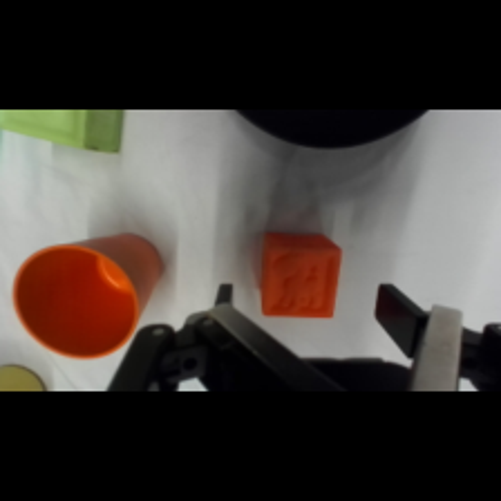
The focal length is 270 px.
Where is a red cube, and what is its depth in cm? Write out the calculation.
Location: (300, 273)
Endpoints: (260, 275), (338, 275)
Span in pixels = 338 - 260 = 78 px
Real span ≈ 5.5 cm
Depth = focal length * real span / span in pixels = 270 * 5.5 / 78 = 19.0 cm
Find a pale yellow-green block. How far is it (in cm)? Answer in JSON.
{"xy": [92, 128], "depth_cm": 17.8}
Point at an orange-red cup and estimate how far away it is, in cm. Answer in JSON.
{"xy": [81, 296], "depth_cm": 21.8}
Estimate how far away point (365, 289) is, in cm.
24.9
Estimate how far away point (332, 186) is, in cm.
22.6
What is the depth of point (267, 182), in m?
0.225
